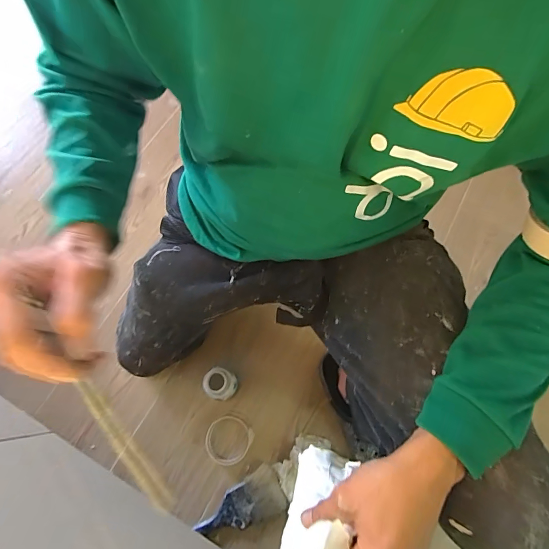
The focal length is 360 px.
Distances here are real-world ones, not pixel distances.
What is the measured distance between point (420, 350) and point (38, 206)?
3.136 feet

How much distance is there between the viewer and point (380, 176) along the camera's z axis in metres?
0.28

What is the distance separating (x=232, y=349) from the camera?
79.3 cm

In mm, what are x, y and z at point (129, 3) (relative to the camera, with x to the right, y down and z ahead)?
(-95, -177, 232)

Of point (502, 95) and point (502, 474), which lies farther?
point (502, 474)

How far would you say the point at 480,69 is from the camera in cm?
19.4

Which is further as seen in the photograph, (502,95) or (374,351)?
(374,351)

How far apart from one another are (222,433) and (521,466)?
0.55m

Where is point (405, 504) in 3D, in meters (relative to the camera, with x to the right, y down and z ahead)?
(0.103, 0.181, 0.279)

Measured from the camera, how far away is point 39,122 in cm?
100.6

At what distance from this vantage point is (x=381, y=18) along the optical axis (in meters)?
0.18

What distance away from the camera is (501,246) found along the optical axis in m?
0.88

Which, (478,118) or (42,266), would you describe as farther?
(42,266)

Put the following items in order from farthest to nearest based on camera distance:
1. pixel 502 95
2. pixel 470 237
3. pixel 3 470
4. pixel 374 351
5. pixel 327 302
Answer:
pixel 470 237 → pixel 3 470 → pixel 327 302 → pixel 374 351 → pixel 502 95

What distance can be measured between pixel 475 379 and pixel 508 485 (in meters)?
0.09

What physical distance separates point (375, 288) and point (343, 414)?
0.35 metres

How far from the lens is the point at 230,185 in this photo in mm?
403

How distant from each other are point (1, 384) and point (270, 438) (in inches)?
22.40

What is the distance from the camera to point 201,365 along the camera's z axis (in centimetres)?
79.0

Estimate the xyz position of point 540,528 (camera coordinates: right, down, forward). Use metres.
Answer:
(0.215, 0.206, 0.290)

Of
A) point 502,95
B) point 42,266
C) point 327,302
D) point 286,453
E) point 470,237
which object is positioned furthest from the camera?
point 470,237

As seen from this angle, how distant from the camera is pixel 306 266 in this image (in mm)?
498

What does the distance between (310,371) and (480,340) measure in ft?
1.65
